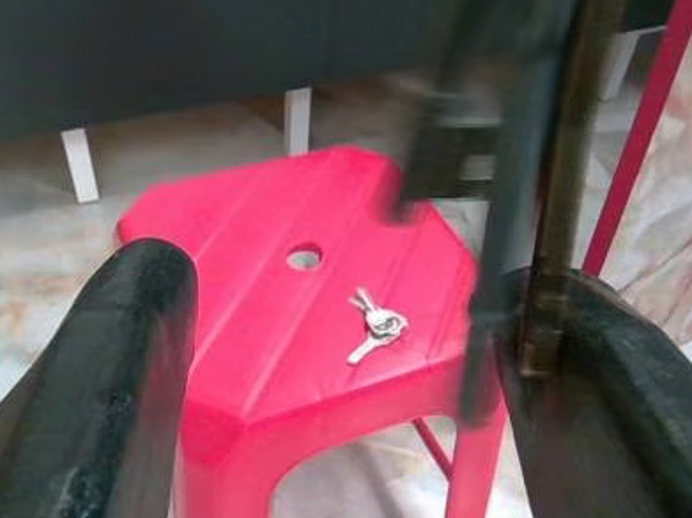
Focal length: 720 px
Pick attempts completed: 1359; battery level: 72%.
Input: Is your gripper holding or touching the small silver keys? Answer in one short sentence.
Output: No, the keys are lying on the stool, and your gripper isn't touching them.
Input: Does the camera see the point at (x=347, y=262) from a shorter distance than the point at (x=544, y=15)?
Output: nope
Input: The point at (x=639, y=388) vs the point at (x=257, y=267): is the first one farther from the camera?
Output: nope
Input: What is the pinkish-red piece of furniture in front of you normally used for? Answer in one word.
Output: Sitting
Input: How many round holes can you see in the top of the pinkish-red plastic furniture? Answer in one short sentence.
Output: There is one round hole in the top.
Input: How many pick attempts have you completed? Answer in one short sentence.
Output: You have completed 1359 pick attempts.
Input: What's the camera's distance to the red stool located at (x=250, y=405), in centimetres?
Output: 45 centimeters
